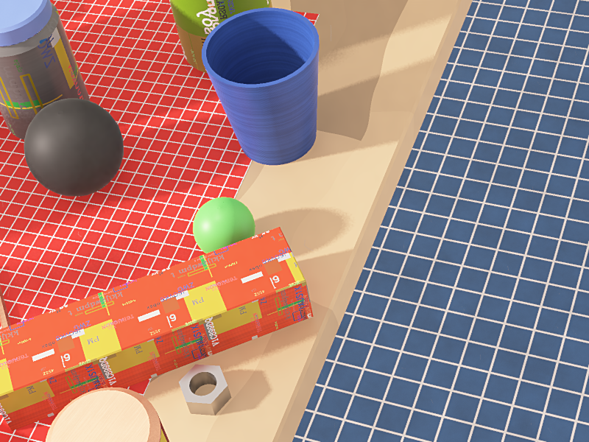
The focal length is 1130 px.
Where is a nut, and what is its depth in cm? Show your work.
Location: (200, 379)
Opposite edges: (195, 364), (215, 415)
Span in pixels = sqrt((215 - 195)^2 + (415 - 364)^2) = 55 px
Physical span ≈ 3.2 cm
Depth = focal length * physical span / span in pixels = 1130 * 3.2 / 55 = 65.7 cm
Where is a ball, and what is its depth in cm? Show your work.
Location: (73, 147)
Opposite edges: (23, 147), (123, 147)
Span in pixels = 123 - 23 = 100 px
Physical span ≈ 6.5 cm
Depth = focal length * physical span / span in pixels = 1130 * 6.5 / 100 = 73.5 cm
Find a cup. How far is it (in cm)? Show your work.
Location: (265, 57)
Opposite edges: (260, 8), (260, 163)
Span in pixels = 163 - 8 = 155 px
Physical span ≈ 10.5 cm
Depth = focal length * physical span / span in pixels = 1130 * 10.5 / 155 = 76.5 cm
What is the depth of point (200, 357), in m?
0.68
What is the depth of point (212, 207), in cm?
71.1
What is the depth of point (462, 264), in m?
1.64
